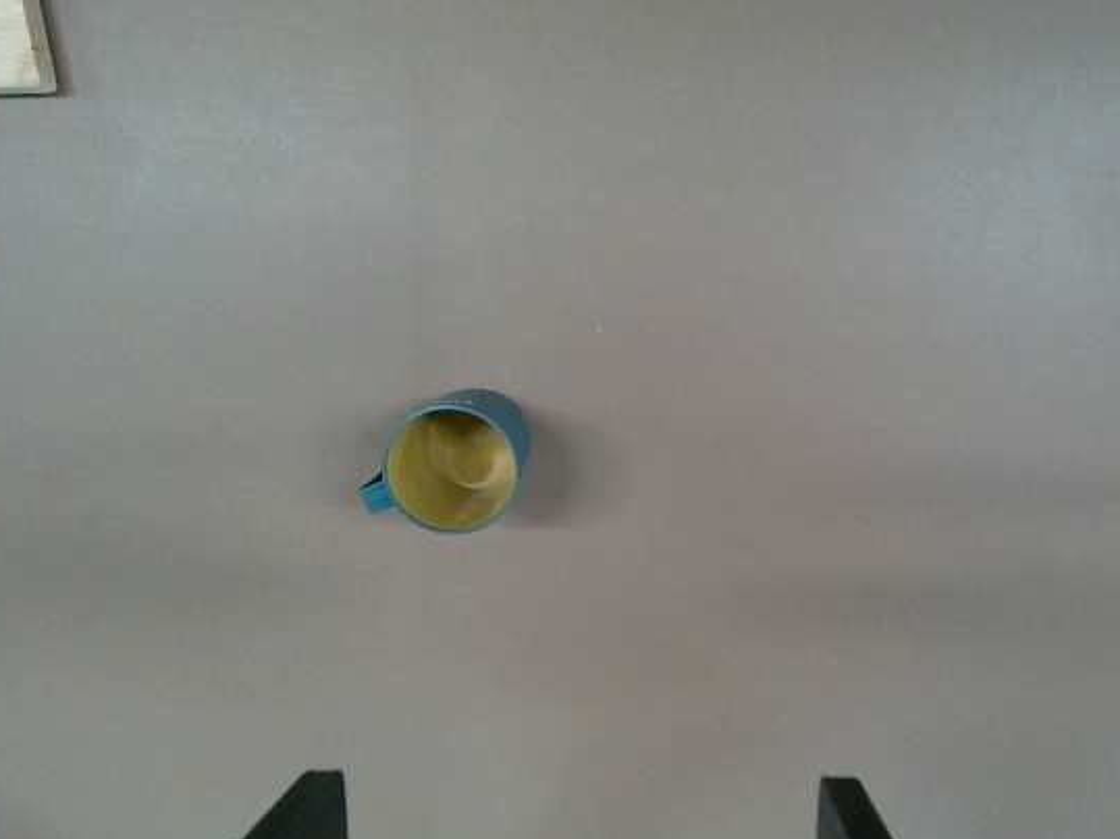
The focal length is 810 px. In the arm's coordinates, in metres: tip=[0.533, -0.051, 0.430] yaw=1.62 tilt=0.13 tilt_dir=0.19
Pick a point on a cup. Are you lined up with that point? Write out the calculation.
Cup: pixel (456, 457)
Going straight down, the gripper lands at: (610, 436)
Error right in the picture ≈ -0.113 m
Error up in the picture ≈ -0.012 m
Picture right, in the arm's axes = (cos(yaw), sin(yaw)) = (cos(1.62), sin(1.62)) = (-0.049, 0.999)
Picture up, in the arm's axes = (-sin(yaw), cos(yaw)) = (-0.999, -0.049)
Move = error right * picture right + error up * picture up = -0.113 * (-0.049, 0.999) + (-0.012) * (-0.999, -0.049) = (0.018, -0.112) m
Goal = tip + move = (0.533, -0.051) + (0.018, -0.112) = (0.551, -0.163) m
Distance to move = sqrt(0.018^2 + (-0.112)^2) = 0.113 m
Lined up (within 0.02 m)? 0.113 >= 0.02, so no
